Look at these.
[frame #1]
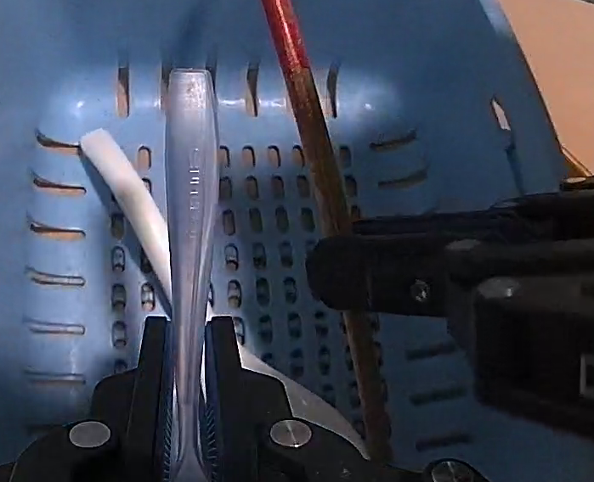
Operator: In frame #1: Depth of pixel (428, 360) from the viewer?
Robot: 19.3 centimetres
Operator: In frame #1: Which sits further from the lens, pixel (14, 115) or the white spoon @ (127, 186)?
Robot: the white spoon @ (127, 186)
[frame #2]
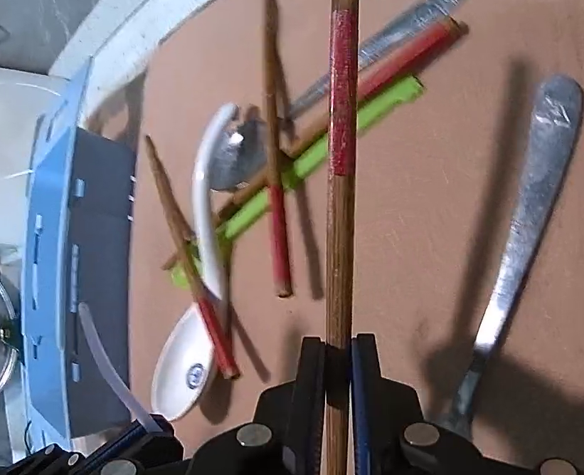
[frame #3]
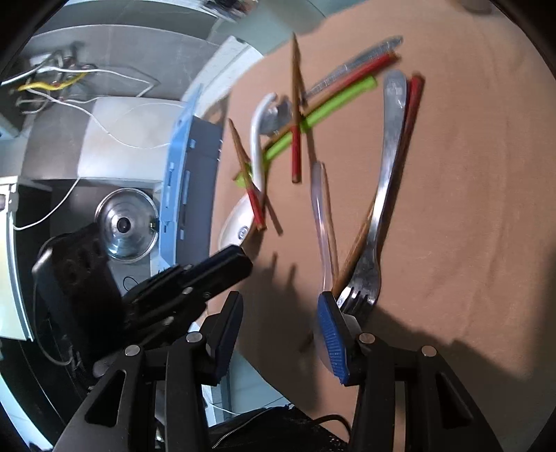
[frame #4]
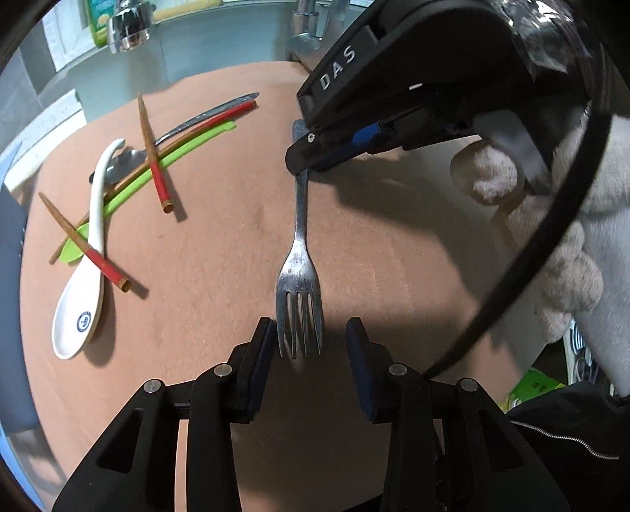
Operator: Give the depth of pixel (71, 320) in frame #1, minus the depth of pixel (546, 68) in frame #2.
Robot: 4.4 centimetres
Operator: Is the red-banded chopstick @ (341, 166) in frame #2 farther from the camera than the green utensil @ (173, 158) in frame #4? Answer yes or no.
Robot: no
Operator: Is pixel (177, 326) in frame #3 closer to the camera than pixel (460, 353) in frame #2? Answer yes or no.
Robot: yes
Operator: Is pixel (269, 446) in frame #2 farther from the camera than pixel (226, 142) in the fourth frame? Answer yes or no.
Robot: no
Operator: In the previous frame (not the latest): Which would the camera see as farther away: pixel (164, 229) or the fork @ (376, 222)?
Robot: pixel (164, 229)
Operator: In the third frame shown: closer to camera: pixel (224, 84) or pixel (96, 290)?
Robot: pixel (96, 290)
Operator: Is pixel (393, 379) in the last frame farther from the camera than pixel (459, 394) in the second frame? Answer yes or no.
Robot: no
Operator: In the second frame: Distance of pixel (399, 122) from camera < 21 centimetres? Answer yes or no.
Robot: yes
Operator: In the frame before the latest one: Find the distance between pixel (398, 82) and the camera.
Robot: 9.2 centimetres
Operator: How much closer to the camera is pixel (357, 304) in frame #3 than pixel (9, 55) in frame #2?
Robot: 42.7 centimetres
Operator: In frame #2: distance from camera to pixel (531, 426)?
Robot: 11.4 centimetres
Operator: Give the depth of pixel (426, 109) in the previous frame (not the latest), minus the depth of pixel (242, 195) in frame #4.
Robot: -6.6 centimetres
